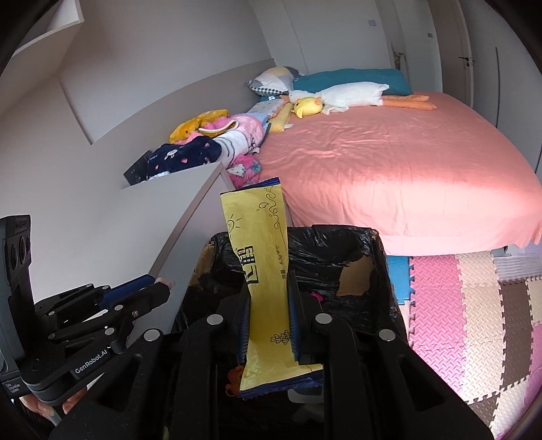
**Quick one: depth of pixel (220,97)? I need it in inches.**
It's roughly 46.0 inches from the lens.

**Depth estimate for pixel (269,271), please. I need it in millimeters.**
Pixel (269,271) sits about 108 millimeters away.

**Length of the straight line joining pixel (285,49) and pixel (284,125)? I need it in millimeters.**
1823 millimeters

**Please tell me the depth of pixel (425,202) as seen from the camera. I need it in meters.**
Pixel (425,202) sits about 0.629 meters away.

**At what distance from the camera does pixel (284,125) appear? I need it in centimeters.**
About 120.8 centimeters from the camera.

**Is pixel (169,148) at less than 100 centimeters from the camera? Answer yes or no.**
yes

